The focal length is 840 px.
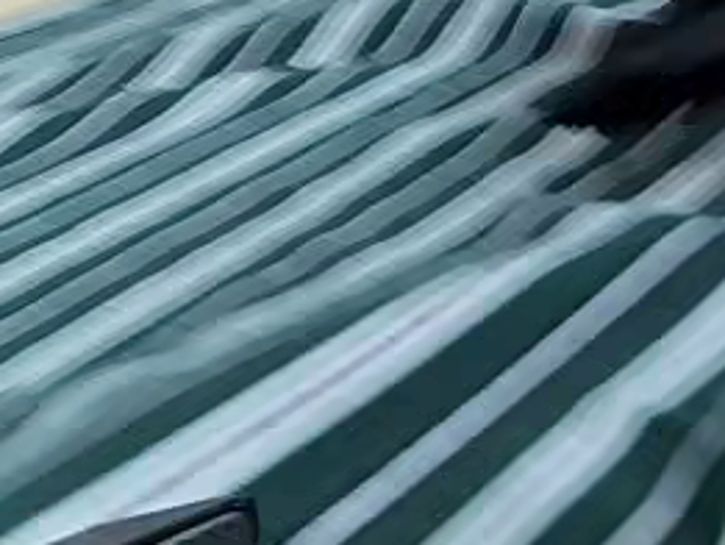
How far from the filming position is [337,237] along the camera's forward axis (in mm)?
211

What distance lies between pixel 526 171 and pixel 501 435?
0.337 feet

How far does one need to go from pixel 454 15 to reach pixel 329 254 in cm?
12.7

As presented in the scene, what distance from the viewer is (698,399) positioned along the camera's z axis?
13.9 cm

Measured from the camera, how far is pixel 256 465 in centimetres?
13.9

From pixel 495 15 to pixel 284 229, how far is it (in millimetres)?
118

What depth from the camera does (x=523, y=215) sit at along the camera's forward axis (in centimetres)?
20.4

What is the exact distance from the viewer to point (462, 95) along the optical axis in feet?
0.869

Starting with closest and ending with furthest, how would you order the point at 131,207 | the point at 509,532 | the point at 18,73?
the point at 509,532
the point at 131,207
the point at 18,73

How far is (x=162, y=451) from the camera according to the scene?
0.480 ft

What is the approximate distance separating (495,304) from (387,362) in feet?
0.085

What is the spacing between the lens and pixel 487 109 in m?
0.255

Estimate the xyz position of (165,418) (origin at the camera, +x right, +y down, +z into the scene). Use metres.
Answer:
(-0.034, 0.026, 0.153)

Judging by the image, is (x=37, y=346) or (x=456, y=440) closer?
(x=456, y=440)

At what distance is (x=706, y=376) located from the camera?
0.144m

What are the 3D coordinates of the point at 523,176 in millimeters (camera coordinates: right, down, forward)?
(42, -24, 221)

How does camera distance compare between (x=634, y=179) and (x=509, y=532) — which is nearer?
(x=509, y=532)
